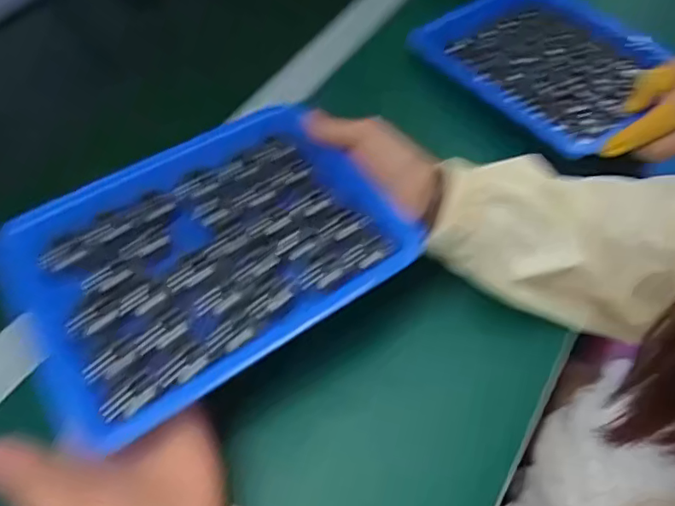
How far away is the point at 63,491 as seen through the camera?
269mm

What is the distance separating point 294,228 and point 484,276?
132 mm

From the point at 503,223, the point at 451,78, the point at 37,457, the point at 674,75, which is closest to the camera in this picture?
the point at 37,457

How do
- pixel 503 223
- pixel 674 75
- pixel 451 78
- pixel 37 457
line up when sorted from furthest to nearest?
pixel 451 78 > pixel 674 75 > pixel 503 223 > pixel 37 457

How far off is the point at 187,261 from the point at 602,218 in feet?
0.898

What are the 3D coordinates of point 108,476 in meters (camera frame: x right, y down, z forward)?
(-0.109, 0.108, 0.280)

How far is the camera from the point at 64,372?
0.326 metres

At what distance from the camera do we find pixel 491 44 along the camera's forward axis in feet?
1.745

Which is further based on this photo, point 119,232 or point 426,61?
point 426,61

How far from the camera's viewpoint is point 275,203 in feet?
1.258

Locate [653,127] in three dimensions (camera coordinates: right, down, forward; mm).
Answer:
(238, -95, 393)

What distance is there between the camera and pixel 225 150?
1.316 ft

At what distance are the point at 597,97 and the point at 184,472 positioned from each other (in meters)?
0.436

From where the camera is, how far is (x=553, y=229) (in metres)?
0.353

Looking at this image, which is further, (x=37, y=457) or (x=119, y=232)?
(x=119, y=232)

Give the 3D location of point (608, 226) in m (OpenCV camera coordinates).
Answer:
(0.182, -0.018, 0.352)

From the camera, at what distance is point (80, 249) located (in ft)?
1.217

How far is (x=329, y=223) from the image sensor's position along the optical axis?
372mm

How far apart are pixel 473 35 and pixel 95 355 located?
1.446 ft

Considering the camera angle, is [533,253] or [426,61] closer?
[533,253]

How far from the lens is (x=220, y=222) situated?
37.4 centimetres

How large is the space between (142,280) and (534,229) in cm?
25.2

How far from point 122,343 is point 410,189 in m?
0.196
